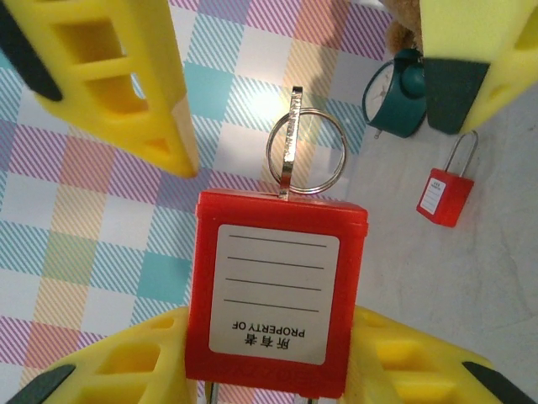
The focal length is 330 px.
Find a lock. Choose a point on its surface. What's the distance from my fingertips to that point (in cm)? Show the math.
Where the fingertips would meet: at (267, 328), depth: about 9.3 cm
Lock: at (445, 194), depth: about 28.8 cm
Ahead = object depth - fingertip depth = 28.8 - 9.3 = 19.5 cm
Right of the fingertips: about 15.9 cm
Down from the fingertips: about -4.3 cm
Distance = sqrt(ahead^2 + right^2 + down^2) = sqrt(19.5^2 + 15.9^2 + (-4.3)^2) = 25.5 cm
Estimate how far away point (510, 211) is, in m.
0.24
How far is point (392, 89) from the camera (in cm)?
37.8
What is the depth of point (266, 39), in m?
0.59
